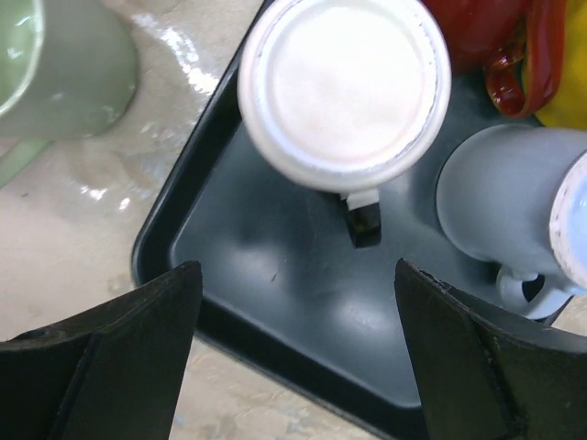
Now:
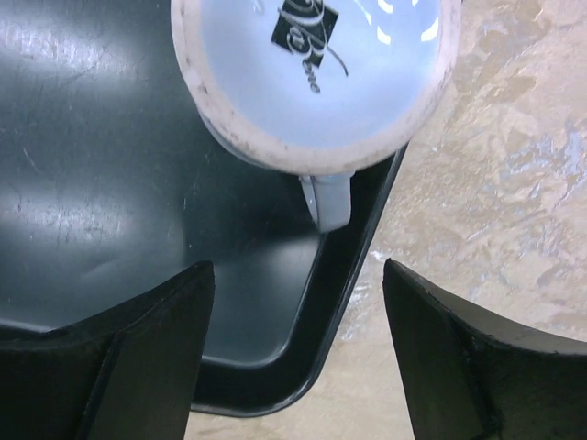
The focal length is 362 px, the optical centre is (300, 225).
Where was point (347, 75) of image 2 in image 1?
out of view
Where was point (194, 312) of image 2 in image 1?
on the gripper
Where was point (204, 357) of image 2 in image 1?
[368, 386]
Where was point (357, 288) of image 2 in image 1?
hidden
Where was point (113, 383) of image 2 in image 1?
on the gripper
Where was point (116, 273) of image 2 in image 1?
[332, 303]
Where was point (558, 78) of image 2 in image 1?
out of view
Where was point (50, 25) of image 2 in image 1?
hidden
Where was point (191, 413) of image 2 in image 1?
[338, 430]
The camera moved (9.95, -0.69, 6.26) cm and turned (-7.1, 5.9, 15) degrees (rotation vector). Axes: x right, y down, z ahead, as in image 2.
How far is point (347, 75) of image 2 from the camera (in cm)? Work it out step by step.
Same point in image 1: out of view, so can't triangulate
Depth ≈ 8.9 cm
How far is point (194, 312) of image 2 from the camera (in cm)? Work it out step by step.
Same point in image 1: it moves with the camera, so can't triangulate
Depth ≈ 12.4 cm
